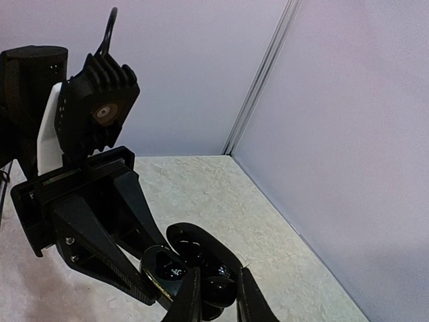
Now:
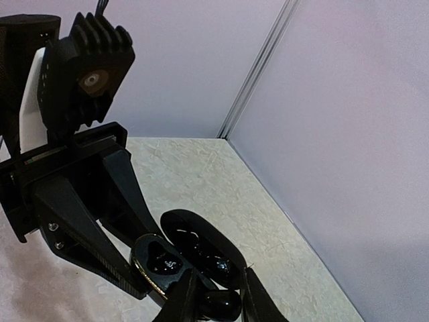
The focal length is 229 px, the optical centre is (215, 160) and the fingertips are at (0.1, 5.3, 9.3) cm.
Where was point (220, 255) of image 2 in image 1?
[220, 262]
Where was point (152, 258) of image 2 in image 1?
[160, 266]
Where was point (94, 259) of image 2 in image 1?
[107, 269]
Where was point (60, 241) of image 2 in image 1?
[75, 254]
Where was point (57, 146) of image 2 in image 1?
[72, 169]
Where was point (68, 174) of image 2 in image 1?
[82, 194]
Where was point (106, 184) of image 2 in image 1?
[114, 203]
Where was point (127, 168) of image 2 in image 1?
[135, 188]
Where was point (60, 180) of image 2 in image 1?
[76, 199]
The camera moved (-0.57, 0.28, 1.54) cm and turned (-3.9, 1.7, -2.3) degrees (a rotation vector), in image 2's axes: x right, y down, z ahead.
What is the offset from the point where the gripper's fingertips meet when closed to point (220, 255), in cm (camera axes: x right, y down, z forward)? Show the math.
Match in image 1: (220, 262)
Lens distortion: small
Without the rotation = (220, 262) rotated by (3.9, -1.7, 2.3) degrees = (209, 244)
Parallax in x = 209 - 220 = -11 px
Pixels from centre = 209 - 215 = -6 px
Depth = (focal length · move right - pixels from centre · move ahead) / parallax = (229 · (-0.57) - (-6) · 1.54) / (-11) = (-130.53 - (-9.24)) / (-11) = -121.29 / (-11) = 11.0 cm
Right of the camera ≈ 0.3 cm
Down from the camera ≈ 4.9 cm
Offset = (right, down, depth) - fingertips = (0.3, 4.9, 11.0) - (0.1, 5.3, 9.3) = (0.2, -0.4, 1.7) cm
If I closed now, would that point be between the fingertips? no
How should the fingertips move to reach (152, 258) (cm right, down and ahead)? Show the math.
Match in image 1: (160, 266)
Lens distortion: too large to triangulate
Depth by eye ≈ 10.1 cm
Right of the camera ≈ -3.1 cm
Down from the camera ≈ 4.8 cm
Offset = (right, down, depth) - fingertips = (-3.1, 4.8, 10.1) - (0.1, 5.3, 9.3) = (-3.2, -0.5, 0.8) cm
If I closed now, would that point be between the fingertips? maybe
